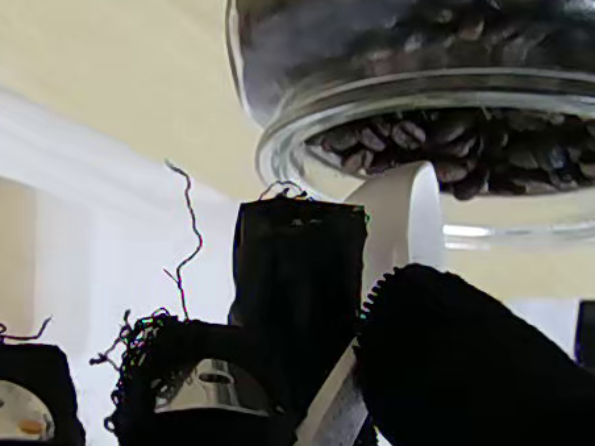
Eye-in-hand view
point (454, 96)-point (385, 129) closer to camera: Point (454, 96).
line length point (320, 19) to point (290, 176): 0.047 m.
farther from viewpoint point (320, 19) vs point (449, 188): Point (449, 188).
depth to point (366, 154): 0.191 m.
